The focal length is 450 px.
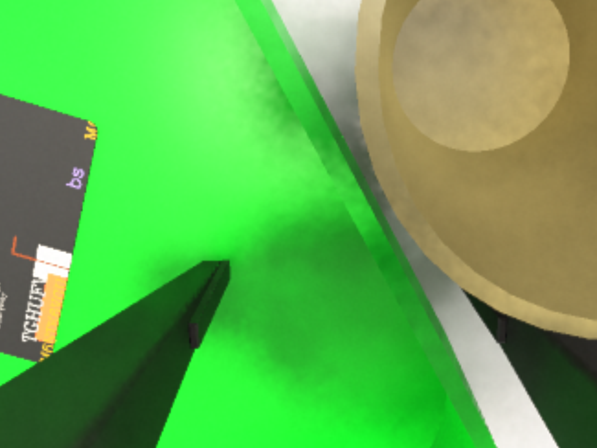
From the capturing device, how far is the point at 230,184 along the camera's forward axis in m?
0.140

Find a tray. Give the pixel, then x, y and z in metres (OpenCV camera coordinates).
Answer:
(70,6), at (-0.065, -0.063, 0.125)

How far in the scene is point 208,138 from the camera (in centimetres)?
13.5

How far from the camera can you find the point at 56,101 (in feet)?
0.441

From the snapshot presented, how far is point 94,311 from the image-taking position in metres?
0.157

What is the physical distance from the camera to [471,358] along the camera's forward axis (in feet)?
0.521

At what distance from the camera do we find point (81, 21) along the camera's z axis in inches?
4.96

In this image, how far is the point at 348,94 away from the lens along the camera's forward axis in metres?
0.131
